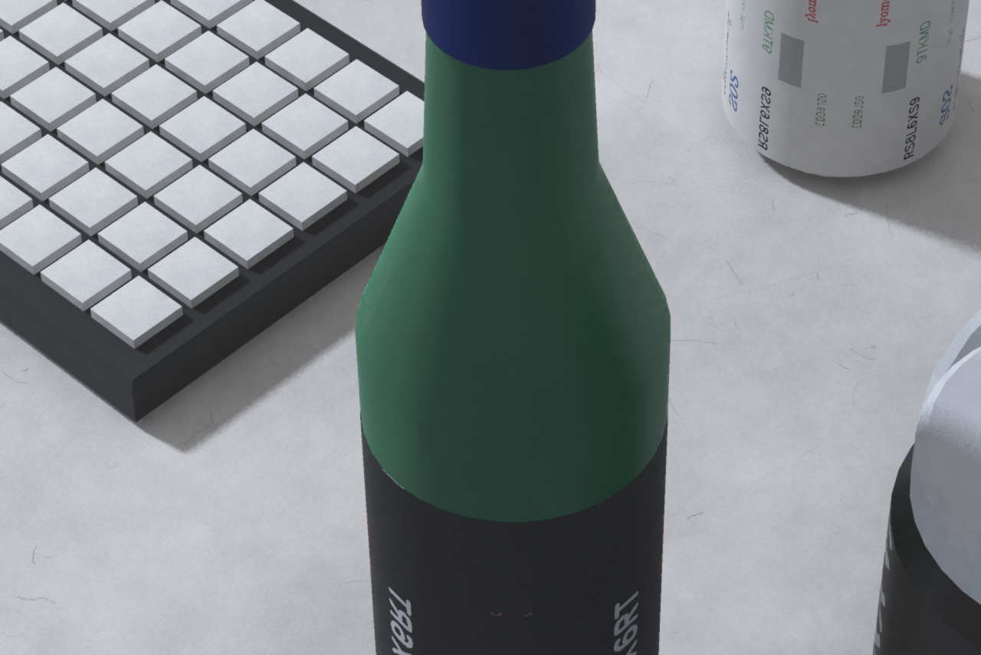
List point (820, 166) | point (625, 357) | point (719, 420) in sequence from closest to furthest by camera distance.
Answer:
point (625, 357) → point (719, 420) → point (820, 166)

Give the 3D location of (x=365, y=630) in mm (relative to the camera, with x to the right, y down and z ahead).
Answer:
(-29, 70, 708)

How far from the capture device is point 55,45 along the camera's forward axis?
829mm

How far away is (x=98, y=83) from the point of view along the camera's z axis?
0.817 m

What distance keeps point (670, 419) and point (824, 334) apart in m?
0.049

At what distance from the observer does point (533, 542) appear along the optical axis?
0.583 metres

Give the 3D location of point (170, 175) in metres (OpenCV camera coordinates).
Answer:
(-0.083, -0.039, 0.793)

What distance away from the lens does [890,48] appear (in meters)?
0.774

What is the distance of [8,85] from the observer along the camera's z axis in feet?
2.682

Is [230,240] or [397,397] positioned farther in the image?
[230,240]

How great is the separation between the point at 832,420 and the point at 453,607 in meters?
0.179

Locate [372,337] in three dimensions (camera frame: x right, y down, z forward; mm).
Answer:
(-22, 2, 573)

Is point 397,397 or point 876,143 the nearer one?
point 397,397

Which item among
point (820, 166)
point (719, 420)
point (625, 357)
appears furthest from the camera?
point (820, 166)

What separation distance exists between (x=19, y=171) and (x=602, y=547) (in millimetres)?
262

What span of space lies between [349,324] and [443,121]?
24.7cm

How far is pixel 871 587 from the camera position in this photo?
0.714 metres

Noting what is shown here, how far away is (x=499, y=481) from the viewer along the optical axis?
1.871 feet

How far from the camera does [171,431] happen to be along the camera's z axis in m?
0.752

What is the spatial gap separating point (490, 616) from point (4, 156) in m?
0.258

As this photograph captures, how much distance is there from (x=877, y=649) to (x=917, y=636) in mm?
30

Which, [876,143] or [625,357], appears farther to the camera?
[876,143]

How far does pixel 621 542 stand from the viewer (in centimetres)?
59.5
